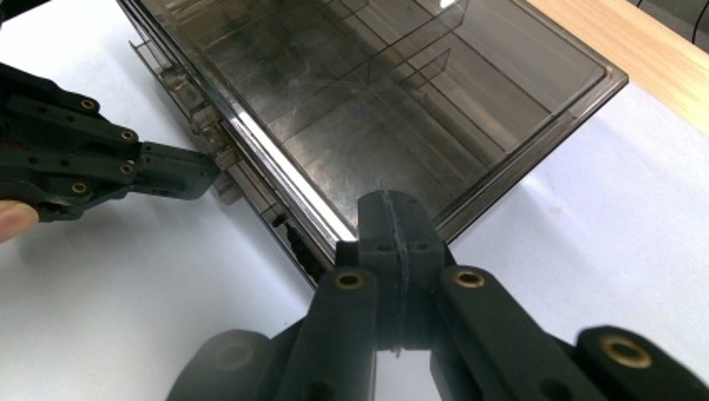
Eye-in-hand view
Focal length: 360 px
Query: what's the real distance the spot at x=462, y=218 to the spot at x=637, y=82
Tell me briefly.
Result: Around 277 millimetres.
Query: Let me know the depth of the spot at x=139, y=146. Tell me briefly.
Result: Approximately 188 millimetres.
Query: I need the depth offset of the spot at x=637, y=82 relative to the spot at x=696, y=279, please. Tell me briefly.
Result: About 78 millimetres.
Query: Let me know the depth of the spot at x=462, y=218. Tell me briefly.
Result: Roughly 120 millimetres from the viewpoint.
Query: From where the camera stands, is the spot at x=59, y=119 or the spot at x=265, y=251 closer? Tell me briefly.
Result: That would be the spot at x=59, y=119.
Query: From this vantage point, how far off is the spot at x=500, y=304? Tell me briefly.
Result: It's 63 millimetres away.
